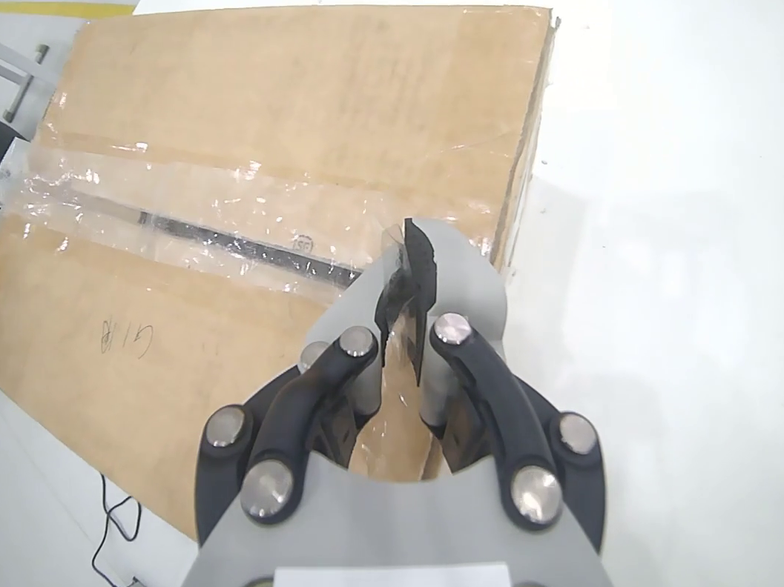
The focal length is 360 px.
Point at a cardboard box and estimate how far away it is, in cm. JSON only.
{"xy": [280, 126], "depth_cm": 16.6}
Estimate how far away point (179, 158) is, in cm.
17.9
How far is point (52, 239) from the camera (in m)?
0.197
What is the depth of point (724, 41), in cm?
25.3
